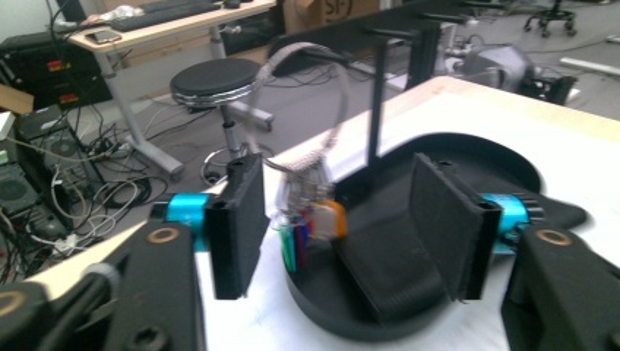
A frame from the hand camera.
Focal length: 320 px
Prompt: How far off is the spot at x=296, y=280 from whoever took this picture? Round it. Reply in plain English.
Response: 1 ft, roughly.

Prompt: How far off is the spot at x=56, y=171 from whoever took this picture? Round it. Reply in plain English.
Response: 4 ft, roughly.

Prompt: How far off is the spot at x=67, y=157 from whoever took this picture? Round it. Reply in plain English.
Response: 4 ft, roughly.

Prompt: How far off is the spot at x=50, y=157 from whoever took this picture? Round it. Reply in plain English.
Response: 4 ft, roughly.

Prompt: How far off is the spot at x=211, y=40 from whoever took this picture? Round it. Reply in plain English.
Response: 6 ft, roughly.

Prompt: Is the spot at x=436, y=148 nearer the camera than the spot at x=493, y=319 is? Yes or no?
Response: no

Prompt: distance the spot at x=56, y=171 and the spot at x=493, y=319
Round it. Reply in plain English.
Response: Around 5 ft, point to point.

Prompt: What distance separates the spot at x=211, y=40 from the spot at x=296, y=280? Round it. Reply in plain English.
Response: 6 ft

